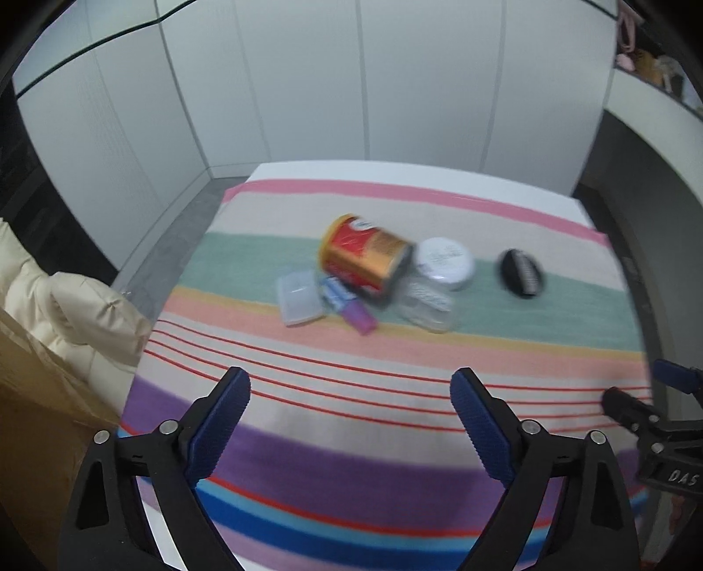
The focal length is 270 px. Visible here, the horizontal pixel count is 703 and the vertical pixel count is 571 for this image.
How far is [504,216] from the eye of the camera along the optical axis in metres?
0.287

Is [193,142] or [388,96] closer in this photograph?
[388,96]

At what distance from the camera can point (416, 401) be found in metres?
0.183

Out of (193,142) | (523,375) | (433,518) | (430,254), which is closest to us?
(433,518)

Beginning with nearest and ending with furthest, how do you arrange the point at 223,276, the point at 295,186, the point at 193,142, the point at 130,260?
the point at 223,276
the point at 295,186
the point at 130,260
the point at 193,142

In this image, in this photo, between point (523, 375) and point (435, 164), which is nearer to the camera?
point (523, 375)

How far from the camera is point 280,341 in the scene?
0.217 meters

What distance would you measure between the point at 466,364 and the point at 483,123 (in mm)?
953

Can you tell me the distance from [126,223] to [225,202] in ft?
3.021

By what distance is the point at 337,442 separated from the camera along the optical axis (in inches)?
6.70

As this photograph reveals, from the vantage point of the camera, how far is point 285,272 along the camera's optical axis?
257 millimetres

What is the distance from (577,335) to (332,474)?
0.254 m

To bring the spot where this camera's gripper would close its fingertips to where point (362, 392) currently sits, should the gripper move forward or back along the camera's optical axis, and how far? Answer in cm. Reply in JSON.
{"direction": "forward", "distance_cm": 5.9}

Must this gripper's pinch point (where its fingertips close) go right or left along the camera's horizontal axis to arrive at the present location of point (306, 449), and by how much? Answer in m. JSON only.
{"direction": "left", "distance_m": 0.030}

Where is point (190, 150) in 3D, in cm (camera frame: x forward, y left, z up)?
(106.3, 82.0, 75.6)

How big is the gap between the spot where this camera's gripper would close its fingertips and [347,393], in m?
0.070

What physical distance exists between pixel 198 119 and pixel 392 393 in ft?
4.770

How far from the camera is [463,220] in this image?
285mm

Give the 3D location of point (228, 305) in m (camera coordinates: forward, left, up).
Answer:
(0.240, 0.115, -0.008)

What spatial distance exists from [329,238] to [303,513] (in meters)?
0.208

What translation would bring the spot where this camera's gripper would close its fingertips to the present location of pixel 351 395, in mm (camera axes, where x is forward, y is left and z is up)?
(59, -2, -37)

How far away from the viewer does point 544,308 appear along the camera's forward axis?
0.702ft

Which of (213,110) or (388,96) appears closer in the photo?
(388,96)

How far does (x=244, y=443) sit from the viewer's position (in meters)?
0.170

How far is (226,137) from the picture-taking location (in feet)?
3.435

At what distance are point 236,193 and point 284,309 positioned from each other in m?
0.238

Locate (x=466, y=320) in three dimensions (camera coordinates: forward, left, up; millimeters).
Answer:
(215, -101, -20)
